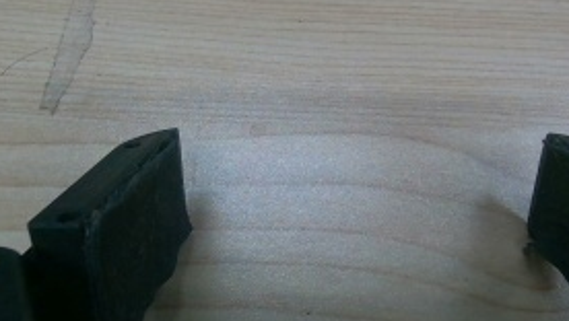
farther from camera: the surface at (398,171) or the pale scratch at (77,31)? pale scratch at (77,31)
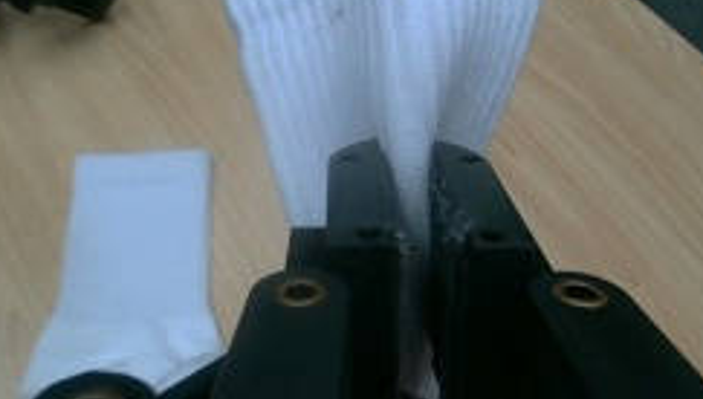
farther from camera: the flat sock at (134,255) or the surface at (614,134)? surface at (614,134)
